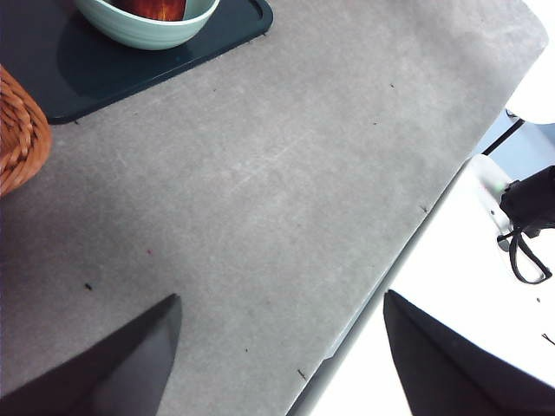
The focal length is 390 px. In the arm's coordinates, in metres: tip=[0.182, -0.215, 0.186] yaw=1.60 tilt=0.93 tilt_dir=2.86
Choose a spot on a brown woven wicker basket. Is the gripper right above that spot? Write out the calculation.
Brown woven wicker basket: pixel (17, 131)
Where the gripper would land: (189, 370)
Gap right in the image ≈ -0.116 m
Gap up in the image ≈ 0.105 m
Image right, in the arm's axes = (cos(yaw), sin(yaw)) = (cos(1.60), sin(1.60)) = (-0.029, 1.000)
Image up, in the arm's axes = (-sin(yaw), cos(yaw)) = (-1.000, -0.029)
Move = gap right × image right + gap up × image up = -0.116 × (-0.029, 1.000) + 0.105 × (-1.000, -0.029) = (-0.102, -0.119) m
Goal = tip + move = (0.182, -0.215) + (-0.102, -0.119) = (0.080, -0.334) m
Distance to move = √((-0.102)² + (-0.119)²) = 0.157 m
Lined up (within 0.02 m)? 0.157 ≥ 0.02, so no
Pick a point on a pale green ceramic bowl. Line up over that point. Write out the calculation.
Pale green ceramic bowl: pixel (143, 28)
Where the gripper would land: (189, 370)
Gap right in the image ≈ -0.070 m
Gap up in the image ≈ 0.219 m
Image right, in the arm's axes = (cos(yaw), sin(yaw)) = (cos(1.60), sin(1.60)) = (-0.029, 1.000)
Image up, in the arm's axes = (-sin(yaw), cos(yaw)) = (-1.000, -0.029)
Move = gap right × image right + gap up × image up = -0.070 × (-0.029, 1.000) + 0.219 × (-1.000, -0.029) = (-0.217, -0.076) m
Goal = tip + move = (0.182, -0.215) + (-0.217, -0.076) = (-0.035, -0.291) m
Distance to move = √((-0.217)² + (-0.076)²) = 0.230 m
Already lined up (within 0.02 m)? 0.230 ≥ 0.02, so no
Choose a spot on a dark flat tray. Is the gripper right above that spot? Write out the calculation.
Dark flat tray: pixel (235, 24)
Where the gripper would land: (189, 370)
Gap right in the image ≈ 0.005 m
Gap up in the image ≈ 0.316 m
Image right, in the arm's axes = (cos(yaw), sin(yaw)) = (cos(1.60), sin(1.60)) = (-0.029, 1.000)
Image up, in the arm's axes = (-sin(yaw), cos(yaw)) = (-1.000, -0.029)
Move = gap right × image right + gap up × image up = 0.005 × (-0.029, 1.000) + 0.316 × (-1.000, -0.029) = (-0.316, -0.004) m
Goal = tip + move = (0.182, -0.215) + (-0.316, -0.004) = (-0.134, -0.219) m
Distance to move = √((-0.316)² + (-0.004)²) = 0.316 m
Lined up (within 0.02 m)? 0.316 ≥ 0.02, so no
